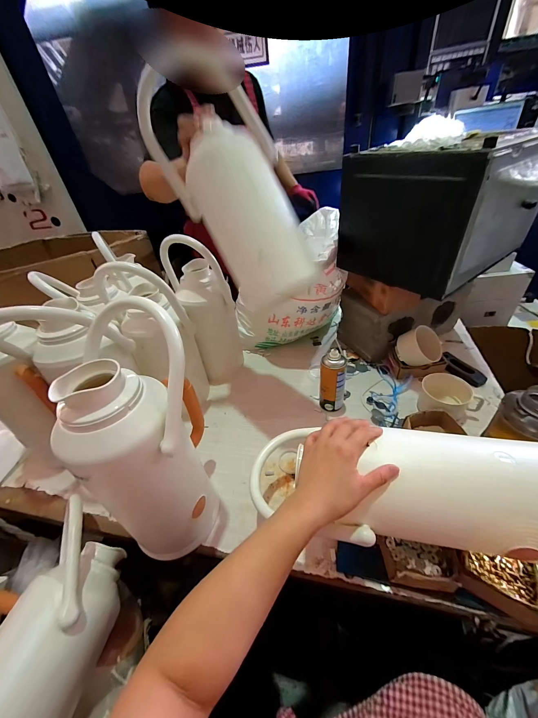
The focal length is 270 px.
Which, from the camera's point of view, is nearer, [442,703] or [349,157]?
[442,703]

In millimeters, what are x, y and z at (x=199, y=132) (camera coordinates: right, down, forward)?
(-125, -407, 491)

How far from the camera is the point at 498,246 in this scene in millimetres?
641

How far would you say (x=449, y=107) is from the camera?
1.22 metres

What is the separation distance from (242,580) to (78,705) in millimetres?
407

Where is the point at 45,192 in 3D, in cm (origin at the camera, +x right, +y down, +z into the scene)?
(-134.5, -99.9, 163.7)

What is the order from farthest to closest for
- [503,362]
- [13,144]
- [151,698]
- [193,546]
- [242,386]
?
[13,144] > [503,362] > [242,386] > [193,546] > [151,698]

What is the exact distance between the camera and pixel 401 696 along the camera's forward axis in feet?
1.42

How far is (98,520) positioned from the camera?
582 mm

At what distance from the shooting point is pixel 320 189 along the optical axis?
5.760ft

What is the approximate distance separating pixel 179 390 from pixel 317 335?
2.441 feet

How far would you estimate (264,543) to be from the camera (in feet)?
1.06

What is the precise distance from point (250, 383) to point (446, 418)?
54.2 cm

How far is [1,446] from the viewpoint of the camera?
2.524ft

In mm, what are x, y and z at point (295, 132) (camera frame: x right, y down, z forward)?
(154, -1307, 1571)

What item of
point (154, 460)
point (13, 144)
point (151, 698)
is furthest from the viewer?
point (13, 144)

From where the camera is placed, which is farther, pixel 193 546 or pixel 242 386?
pixel 242 386

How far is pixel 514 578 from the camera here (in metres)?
0.42

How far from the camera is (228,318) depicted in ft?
2.62

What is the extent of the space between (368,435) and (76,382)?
15.95 inches

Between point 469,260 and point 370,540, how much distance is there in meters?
0.60

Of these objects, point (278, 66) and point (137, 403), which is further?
point (278, 66)

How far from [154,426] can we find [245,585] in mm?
213
